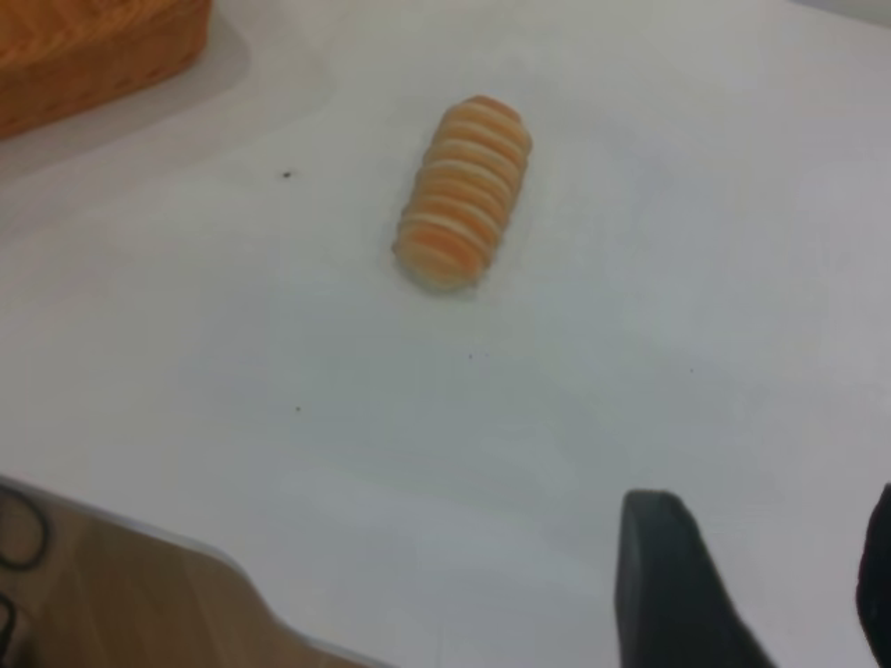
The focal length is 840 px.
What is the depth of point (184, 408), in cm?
46.1
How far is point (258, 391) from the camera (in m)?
0.470
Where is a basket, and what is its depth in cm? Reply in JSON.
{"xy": [84, 57], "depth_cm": 50.7}
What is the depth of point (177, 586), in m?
0.412
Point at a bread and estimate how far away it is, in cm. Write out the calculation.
Position in the image: (462, 195)
Edges: (415, 176), (511, 213)
Size in pixels = √((511 − 415)² + (213 − 176)²) = 103 px
Actual size ≈ 6.3 cm
Distance = focal length × actual size ÷ size in pixels = 840 × 6.3 ÷ 103 = 51.4 cm
